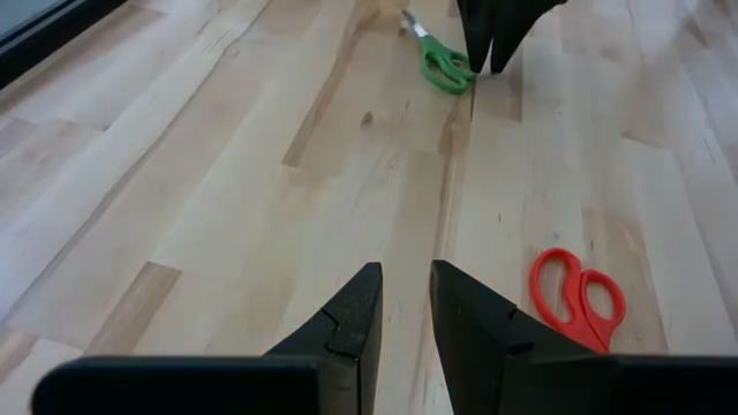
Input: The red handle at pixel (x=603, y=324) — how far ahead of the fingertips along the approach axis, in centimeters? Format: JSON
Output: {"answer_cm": 8.7}
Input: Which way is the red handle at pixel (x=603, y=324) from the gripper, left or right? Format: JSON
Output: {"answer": "right"}
